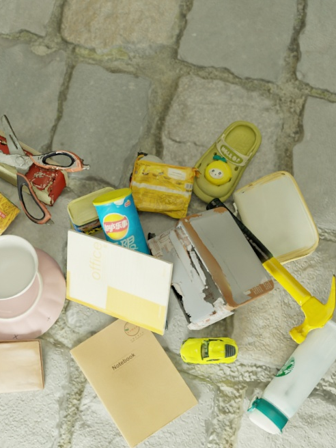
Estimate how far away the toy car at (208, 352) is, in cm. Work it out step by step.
Endpoints: (179, 351), (237, 350)
Real size ≈ 10.5 cm
Size in the image = √((237 − 179)² + (351 − 350)²) = 58 px
Focal length ≈ 630 px
Distance = focal length × real size ÷ size in the image = 630 × 10.5 ÷ 58 = 114.1 cm
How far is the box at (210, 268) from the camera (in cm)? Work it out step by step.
Endpoints: (182, 218), (231, 315)
Real size ≈ 18.9 cm
Size in the image = √((231 − 182)² + (315 − 218)²) = 109 px
Distance = focal length × real size ÷ size in the image = 630 × 18.9 ÷ 109 = 109.2 cm
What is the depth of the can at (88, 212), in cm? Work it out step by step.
Endpoints: (74, 229), (114, 189)
Real size ≈ 10.7 cm
Size in the image = √((114 − 74)² + (229 − 189)²) = 57 px
Distance = focal length × real size ÷ size in the image = 630 × 10.7 ÷ 57 = 118.3 cm
